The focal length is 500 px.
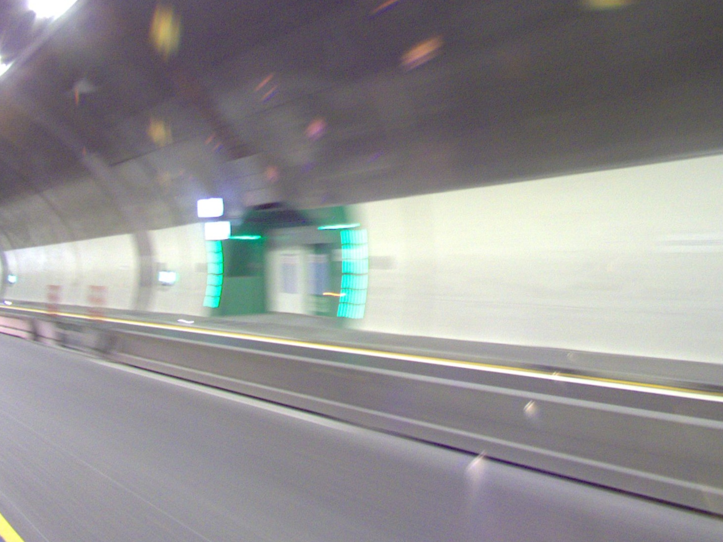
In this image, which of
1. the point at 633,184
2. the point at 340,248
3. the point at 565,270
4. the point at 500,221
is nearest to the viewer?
the point at 633,184

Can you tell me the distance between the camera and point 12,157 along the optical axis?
811 inches

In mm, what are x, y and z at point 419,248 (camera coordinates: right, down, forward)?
(1276, -484, 10864)

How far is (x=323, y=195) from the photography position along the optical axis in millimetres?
12388

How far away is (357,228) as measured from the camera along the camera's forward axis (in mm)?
11928

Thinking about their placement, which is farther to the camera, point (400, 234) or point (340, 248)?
point (340, 248)

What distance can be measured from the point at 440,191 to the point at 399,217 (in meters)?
1.24

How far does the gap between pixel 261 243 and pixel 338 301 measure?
372cm

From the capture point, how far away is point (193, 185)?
1546 cm

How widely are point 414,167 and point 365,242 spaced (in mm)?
2333

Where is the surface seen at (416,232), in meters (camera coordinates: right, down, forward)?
(1.21, -0.82, 10.86)

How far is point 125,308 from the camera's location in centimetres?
2009

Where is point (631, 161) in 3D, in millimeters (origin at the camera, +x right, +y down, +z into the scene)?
(4304, -1698, 7928)

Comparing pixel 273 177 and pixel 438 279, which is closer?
pixel 438 279

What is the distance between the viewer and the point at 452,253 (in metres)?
10.3

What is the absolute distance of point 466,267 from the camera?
1015 centimetres

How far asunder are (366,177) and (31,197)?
65.9 ft

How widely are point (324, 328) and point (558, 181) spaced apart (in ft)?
21.2

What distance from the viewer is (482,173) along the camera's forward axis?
9.55 metres

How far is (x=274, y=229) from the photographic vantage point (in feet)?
50.7

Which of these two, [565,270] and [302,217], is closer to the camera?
[565,270]

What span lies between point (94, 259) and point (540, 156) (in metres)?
20.8

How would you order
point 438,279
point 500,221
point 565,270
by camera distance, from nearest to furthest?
point 565,270, point 500,221, point 438,279
